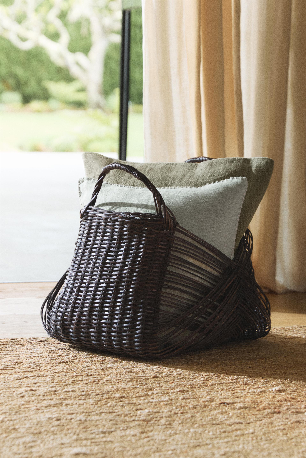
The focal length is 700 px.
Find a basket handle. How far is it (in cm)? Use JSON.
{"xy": [146, 181], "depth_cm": 151.3}
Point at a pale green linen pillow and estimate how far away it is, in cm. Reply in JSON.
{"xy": [194, 177], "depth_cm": 164.1}
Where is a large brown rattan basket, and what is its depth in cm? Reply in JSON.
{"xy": [153, 286], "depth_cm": 150.6}
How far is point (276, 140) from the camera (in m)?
2.175
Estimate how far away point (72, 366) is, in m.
1.490
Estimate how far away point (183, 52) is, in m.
2.161
